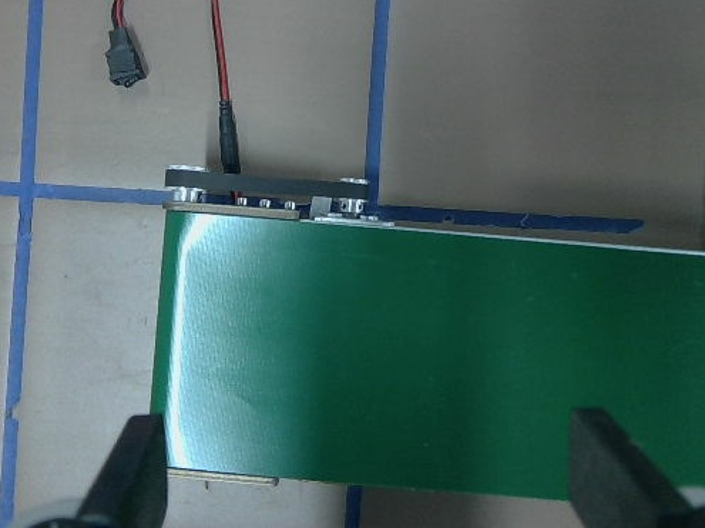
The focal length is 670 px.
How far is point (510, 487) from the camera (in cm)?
37.7
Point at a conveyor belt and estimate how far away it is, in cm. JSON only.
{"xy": [463, 373], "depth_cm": 37.7}
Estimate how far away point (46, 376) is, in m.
0.470
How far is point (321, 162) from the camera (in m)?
0.461
